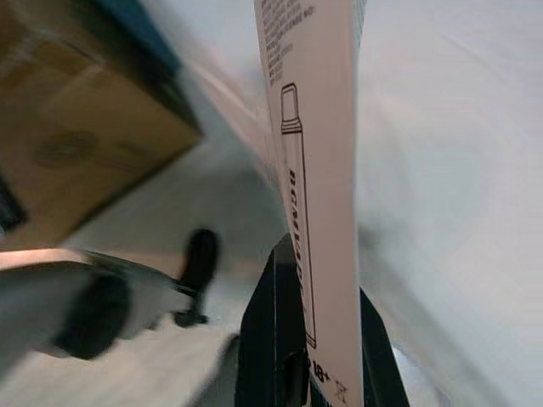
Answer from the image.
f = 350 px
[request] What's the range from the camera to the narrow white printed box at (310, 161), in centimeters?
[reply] Looks like 5.6 centimeters.
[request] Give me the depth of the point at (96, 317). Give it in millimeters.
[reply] 360 millimeters or so.
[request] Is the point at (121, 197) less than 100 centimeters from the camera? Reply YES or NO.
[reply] YES
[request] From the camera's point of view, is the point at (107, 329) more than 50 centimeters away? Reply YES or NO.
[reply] NO
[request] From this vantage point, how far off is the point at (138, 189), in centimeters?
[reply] Somewhere near 86.4 centimeters.
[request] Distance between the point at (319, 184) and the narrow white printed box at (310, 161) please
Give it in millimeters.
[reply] 4 millimeters
